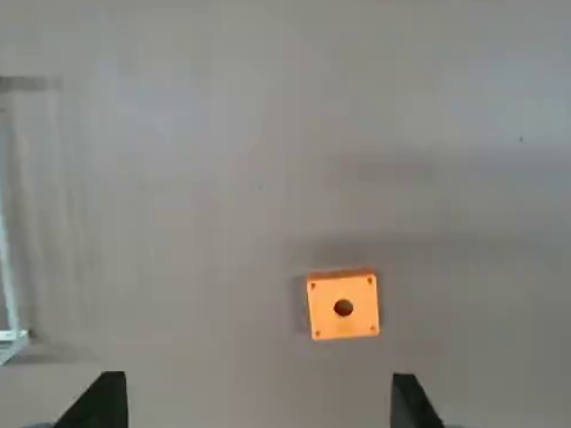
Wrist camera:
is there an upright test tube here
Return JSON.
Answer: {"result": false}
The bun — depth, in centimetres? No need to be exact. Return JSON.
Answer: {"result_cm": null}
